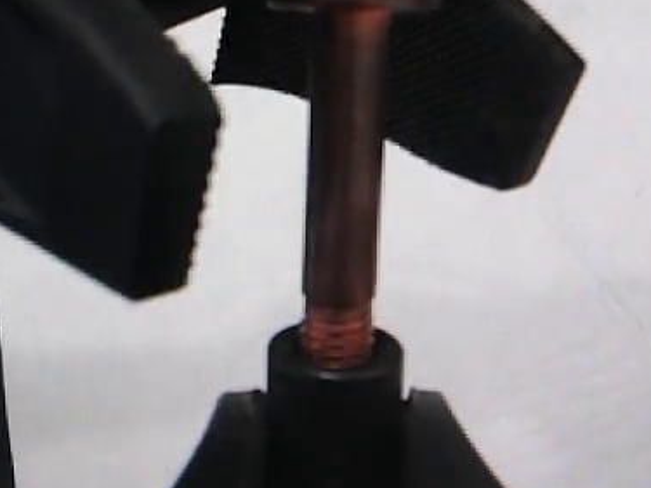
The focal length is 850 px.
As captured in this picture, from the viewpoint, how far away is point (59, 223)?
0.091 meters

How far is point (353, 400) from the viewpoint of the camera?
0.326 ft

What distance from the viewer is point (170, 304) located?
0.482m

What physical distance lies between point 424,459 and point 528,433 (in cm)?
32.4

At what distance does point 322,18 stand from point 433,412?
0.051m

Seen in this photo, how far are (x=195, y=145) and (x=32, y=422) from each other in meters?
0.408

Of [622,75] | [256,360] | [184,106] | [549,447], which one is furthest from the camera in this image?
[622,75]

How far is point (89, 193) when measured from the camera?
0.291 feet

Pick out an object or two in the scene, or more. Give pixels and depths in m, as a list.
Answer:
- copper hex-head bolt (348, 162): 0.094 m
- short black cylindrical sleeve (334, 481): 0.101 m

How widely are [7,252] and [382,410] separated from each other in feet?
1.547

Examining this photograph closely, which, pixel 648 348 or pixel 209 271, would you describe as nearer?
pixel 648 348

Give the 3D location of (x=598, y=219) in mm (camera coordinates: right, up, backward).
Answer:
(146, 13, -457)

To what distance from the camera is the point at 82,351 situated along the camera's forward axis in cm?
47.6

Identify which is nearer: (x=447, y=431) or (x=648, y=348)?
(x=447, y=431)

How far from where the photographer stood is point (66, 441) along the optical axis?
0.447 m

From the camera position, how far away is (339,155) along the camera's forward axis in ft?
0.308

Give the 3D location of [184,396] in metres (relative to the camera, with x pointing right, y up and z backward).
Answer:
(-0.073, -0.079, -0.448)

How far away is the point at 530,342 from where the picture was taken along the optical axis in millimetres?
427
